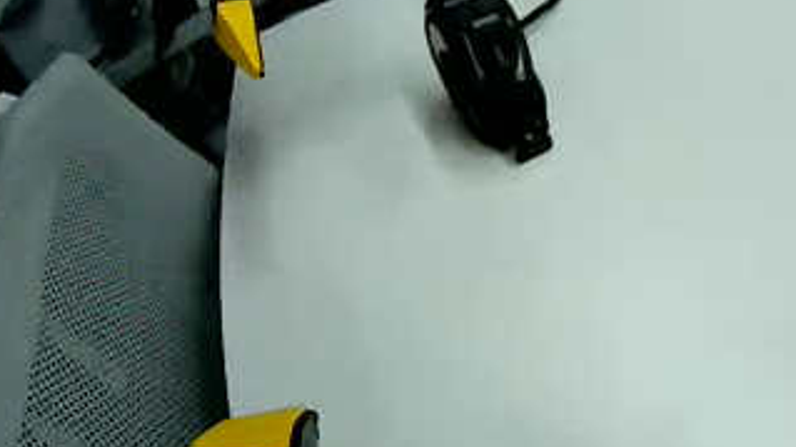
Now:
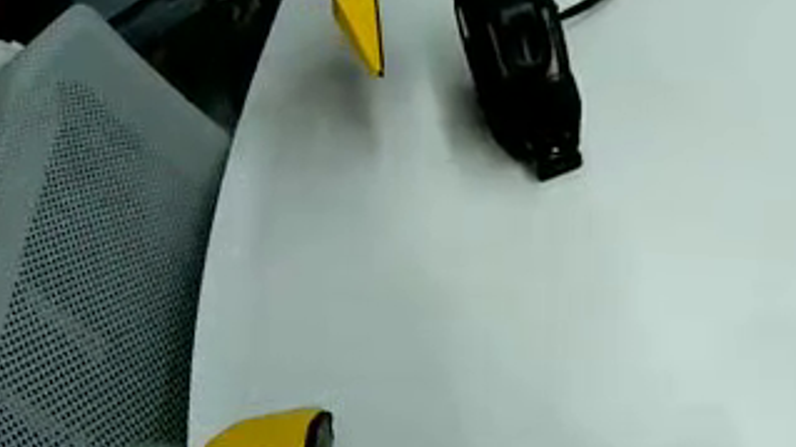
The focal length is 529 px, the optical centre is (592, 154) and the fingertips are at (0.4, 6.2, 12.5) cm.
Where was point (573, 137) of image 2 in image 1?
[543, 123]
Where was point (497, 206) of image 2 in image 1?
[479, 194]
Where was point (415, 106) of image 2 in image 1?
[393, 117]
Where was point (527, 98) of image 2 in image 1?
[499, 97]
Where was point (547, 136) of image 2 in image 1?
[520, 125]
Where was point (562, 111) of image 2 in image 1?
[531, 104]
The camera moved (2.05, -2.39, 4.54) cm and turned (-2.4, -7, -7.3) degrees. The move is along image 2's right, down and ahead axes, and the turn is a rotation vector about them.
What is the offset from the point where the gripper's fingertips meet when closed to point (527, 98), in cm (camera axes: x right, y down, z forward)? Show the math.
Same point in image 1: (499, 97)
Lens distortion: small
Corrected for the turn = (499, 97) rotated by (2.4, 7, 7.3) degrees = (573, 68)
Parallax in x = 573 − 527 = 46 px
Pixels from centre = 573 − 592 = -19 px
Depth = (focal length × move right − pixels from centre × move ahead) / parallax = (529 × 2.05 − (-19) × 4.54) / 46 = (1084.45 − (-86.26)) / 46 = 1170.71 / 46 = 25.5 cm
Right of the camera = (x − centre x) × depth / focal length = (527 − 592) × 25.5 / 529 = -3.1 cm
Down from the camera = (y − centre y) × depth / focal length = (98 − 154) × 25.5 / 529 = -2.7 cm
From the fingertips = (right, down, depth) − fingertips = (-3.1, -2.7, 25.5) − (0.4, 6.2, 12.5) = (-3.5, -8.9, 13.0) cm
Would closing now pinch that exact spot? no
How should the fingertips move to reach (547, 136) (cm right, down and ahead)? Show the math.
Same point in image 1: (520, 125)
Lens distortion: small
Corrected for the turn = (520, 125) rotated by (2.4, 7, 7.3) degrees = (590, 98)
Parallax in x = 590 − 547 = 43 px
Pixels from centre = 590 − 592 = -2 px
Depth = (focal length × move right − pixels from centre × move ahead) / parallax = (529 × 2.05 − (-2) × 4.54) / 43 = (1084.45 − (-9.08)) / 43 = 1093.53 / 43 = 25.4 cm
Right of the camera = (x − centre x) × depth / focal length = (547 − 592) × 25.4 / 529 = -2.2 cm
Down from the camera = (y − centre y) × depth / focal length = (136 − 154) × 25.4 / 529 = -0.9 cm
From the fingertips = (right, down, depth) − fingertips = (-2.2, -0.9, 25.4) − (0.4, 6.2, 12.5) = (-2.6, -7.1, 12.9) cm
Would closing now pinch that exact spot? no
